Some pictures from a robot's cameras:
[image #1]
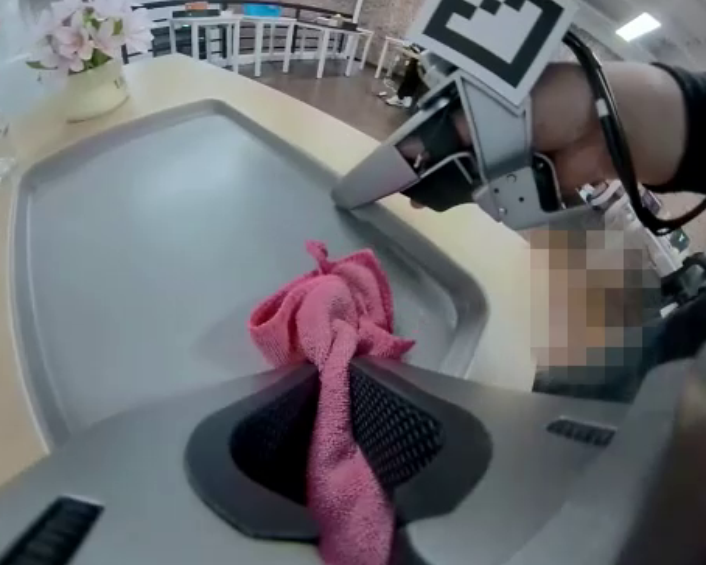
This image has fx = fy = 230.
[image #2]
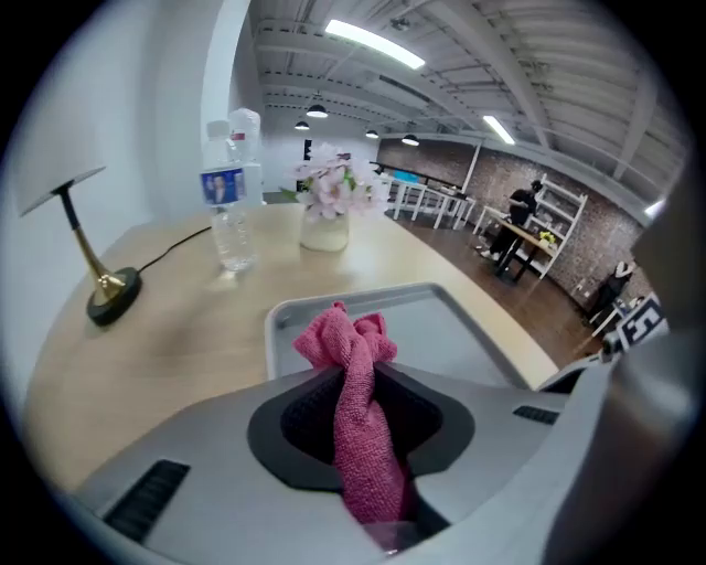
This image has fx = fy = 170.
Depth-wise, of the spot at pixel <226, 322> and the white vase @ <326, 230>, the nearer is the spot at pixel <226, 322>.
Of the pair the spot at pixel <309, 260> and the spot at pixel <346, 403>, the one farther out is the spot at pixel <309, 260>.
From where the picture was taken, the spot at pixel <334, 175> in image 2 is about 9 inches away.
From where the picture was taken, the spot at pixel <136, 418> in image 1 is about 3 inches away.
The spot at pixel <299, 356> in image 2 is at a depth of 6 inches.
